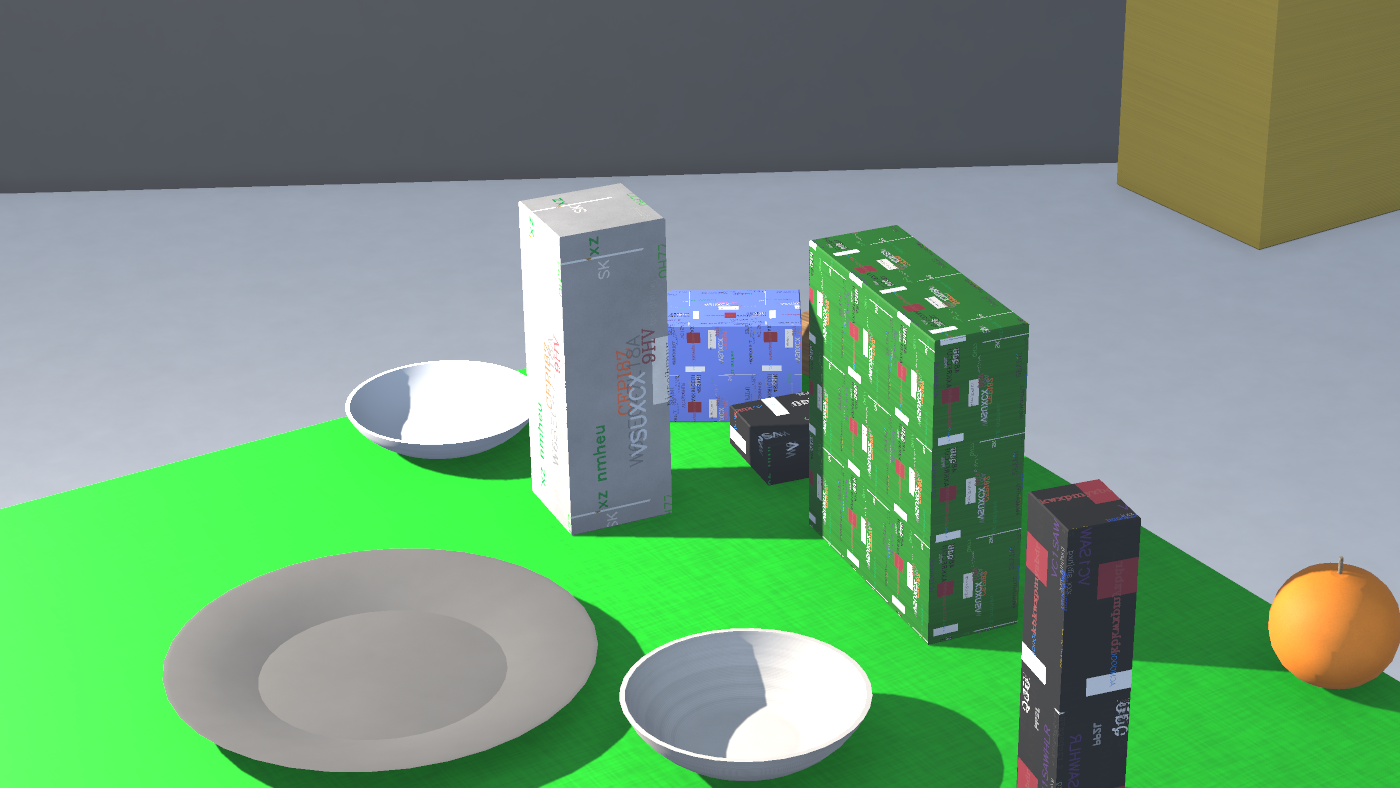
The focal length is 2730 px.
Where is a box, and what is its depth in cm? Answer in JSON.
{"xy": [917, 430], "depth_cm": 156.5}
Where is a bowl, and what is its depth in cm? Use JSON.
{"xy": [745, 702], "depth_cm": 154.4}
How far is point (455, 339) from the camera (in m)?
4.18
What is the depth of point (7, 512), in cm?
177.8
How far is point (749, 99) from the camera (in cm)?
475.0
